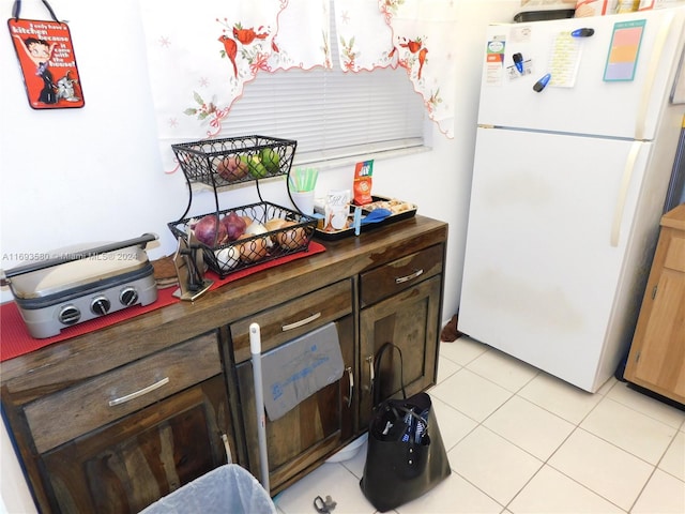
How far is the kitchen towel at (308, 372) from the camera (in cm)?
143.5
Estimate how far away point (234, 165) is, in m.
1.340
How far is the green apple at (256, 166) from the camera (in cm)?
136.7
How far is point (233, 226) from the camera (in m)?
1.379
